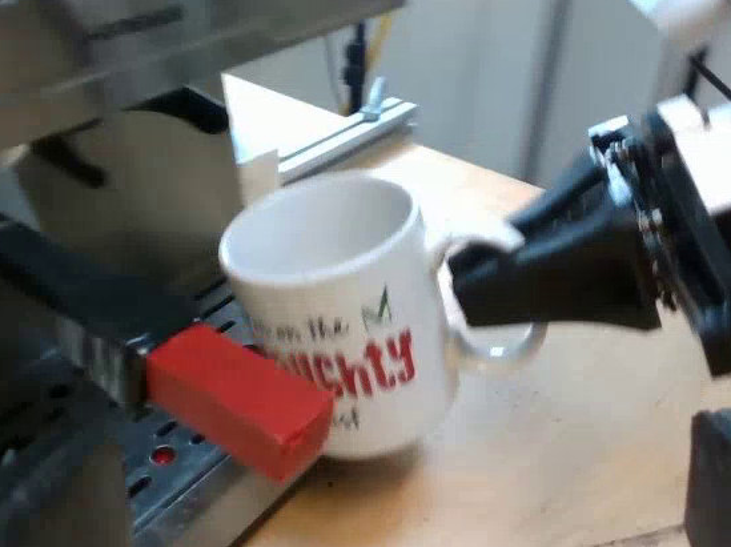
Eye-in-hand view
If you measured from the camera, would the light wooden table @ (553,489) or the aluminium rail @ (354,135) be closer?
the light wooden table
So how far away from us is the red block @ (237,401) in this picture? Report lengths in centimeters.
around 19.2cm
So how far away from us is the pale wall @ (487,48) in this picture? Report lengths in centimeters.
around 154.7cm
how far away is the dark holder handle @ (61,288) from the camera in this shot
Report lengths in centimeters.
around 21.9cm
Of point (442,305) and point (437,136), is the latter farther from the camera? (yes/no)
yes
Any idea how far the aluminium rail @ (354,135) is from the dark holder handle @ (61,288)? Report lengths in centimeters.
around 52.0cm
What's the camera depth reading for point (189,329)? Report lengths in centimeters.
around 21.3cm
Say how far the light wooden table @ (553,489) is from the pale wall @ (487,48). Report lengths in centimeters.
around 125.3cm
